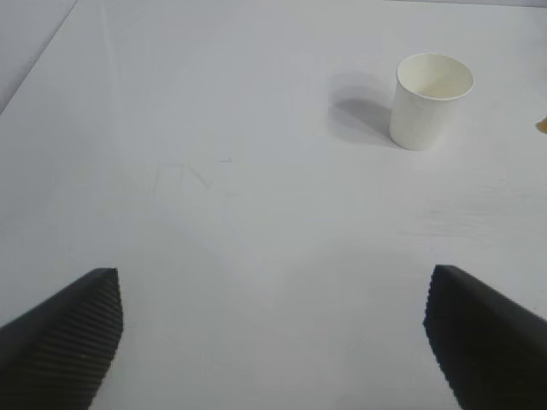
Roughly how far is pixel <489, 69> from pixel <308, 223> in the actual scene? around 34.6 centimeters
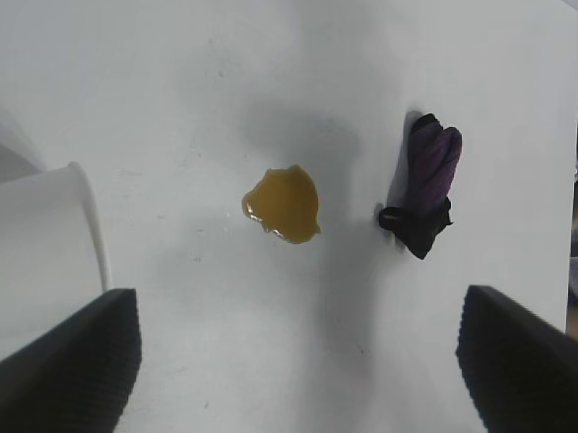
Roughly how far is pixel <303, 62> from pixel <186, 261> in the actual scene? around 15.3 centimeters
